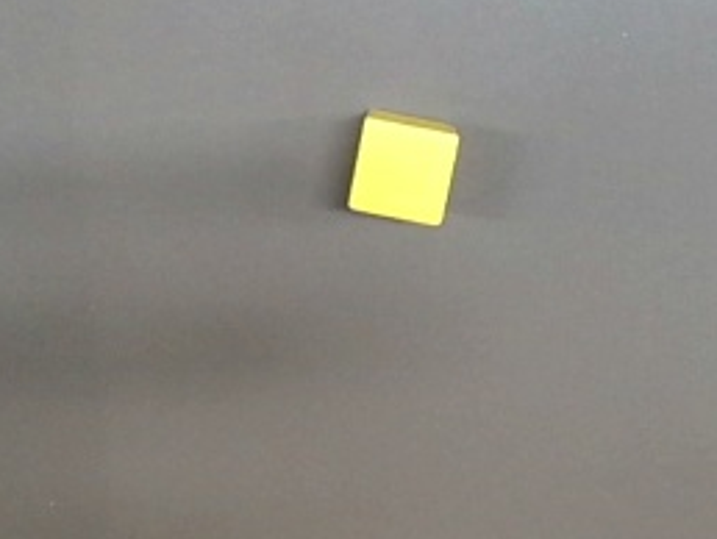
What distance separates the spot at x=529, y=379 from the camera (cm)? 62.9 centimeters
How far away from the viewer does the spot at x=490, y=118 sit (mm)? 594 millimeters
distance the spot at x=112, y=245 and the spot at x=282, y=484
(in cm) 17.4 centimeters
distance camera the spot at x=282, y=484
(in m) 0.653 meters
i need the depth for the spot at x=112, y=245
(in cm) 62.2 centimeters
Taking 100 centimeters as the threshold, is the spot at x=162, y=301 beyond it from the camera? no
